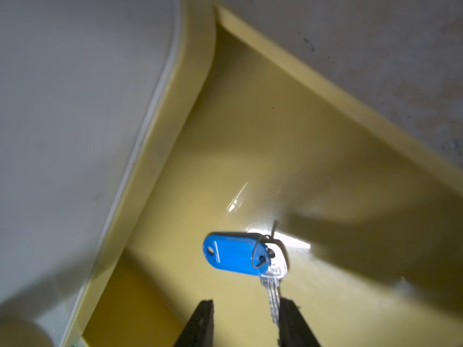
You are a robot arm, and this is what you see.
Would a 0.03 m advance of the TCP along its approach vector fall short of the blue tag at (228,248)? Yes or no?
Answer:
Yes.
